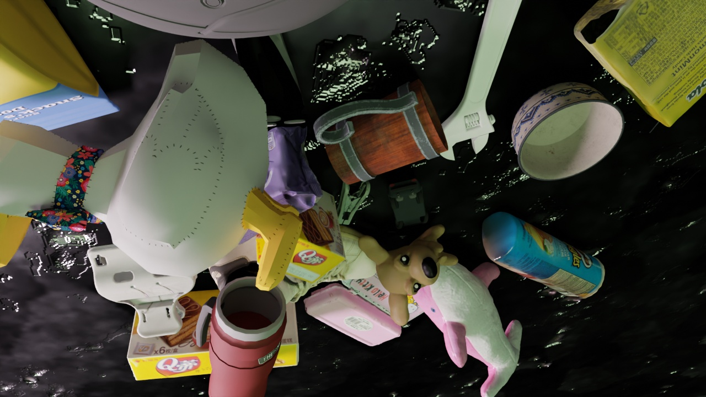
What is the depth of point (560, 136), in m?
0.540
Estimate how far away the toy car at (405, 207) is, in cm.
65.0
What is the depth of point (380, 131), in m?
0.477
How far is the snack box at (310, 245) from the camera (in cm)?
60.0
